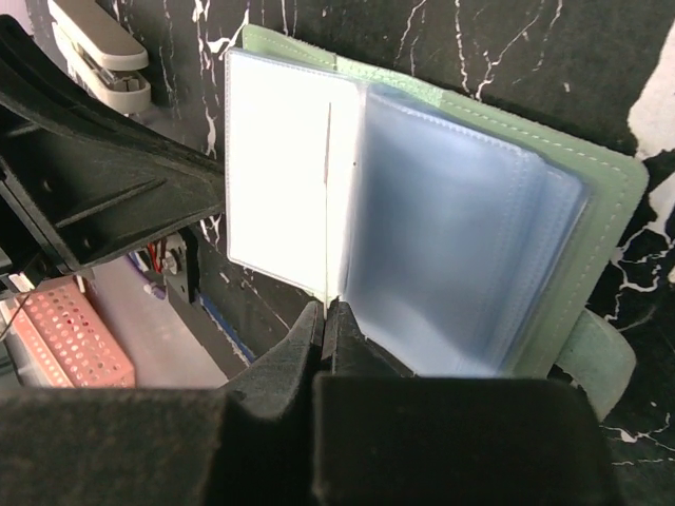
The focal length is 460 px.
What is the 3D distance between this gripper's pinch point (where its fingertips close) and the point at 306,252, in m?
0.04

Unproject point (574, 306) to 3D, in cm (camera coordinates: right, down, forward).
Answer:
(6.3, 1.4, 11.8)

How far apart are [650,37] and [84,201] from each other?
208mm

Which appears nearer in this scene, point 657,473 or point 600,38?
point 600,38

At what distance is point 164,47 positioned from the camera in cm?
26.7

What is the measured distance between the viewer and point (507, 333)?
0.431 feet

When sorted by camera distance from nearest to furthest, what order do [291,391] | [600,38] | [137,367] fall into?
[291,391] → [600,38] → [137,367]

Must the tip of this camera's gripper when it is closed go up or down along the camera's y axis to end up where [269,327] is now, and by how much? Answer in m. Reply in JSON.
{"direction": "down", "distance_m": 0.027}

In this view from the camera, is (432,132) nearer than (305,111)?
Yes

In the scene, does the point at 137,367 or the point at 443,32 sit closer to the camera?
the point at 443,32

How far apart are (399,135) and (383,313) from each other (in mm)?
65

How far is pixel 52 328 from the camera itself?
70.3cm

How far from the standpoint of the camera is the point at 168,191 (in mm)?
208

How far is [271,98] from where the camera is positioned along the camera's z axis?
16.3 cm

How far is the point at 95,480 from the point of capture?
0.03m

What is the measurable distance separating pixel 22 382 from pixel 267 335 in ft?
8.61

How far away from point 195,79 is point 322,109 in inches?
5.11

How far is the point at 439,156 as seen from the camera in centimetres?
12.7

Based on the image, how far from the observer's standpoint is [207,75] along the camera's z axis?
0.784ft

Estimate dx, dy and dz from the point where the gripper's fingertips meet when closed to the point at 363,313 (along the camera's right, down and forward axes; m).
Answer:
(0.013, 0.004, 0.027)

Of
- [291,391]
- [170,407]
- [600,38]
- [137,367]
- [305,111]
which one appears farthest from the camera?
[137,367]

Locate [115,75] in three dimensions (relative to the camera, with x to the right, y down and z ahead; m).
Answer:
(-0.137, -0.110, 0.286)

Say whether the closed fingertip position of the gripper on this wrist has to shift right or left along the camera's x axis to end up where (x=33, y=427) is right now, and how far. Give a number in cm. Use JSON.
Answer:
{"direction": "left", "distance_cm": 1.8}

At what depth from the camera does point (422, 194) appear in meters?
0.14

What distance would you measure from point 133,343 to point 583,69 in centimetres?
65.5

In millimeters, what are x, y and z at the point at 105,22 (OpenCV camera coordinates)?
(-149, -149, 299)

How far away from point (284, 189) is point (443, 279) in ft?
0.24
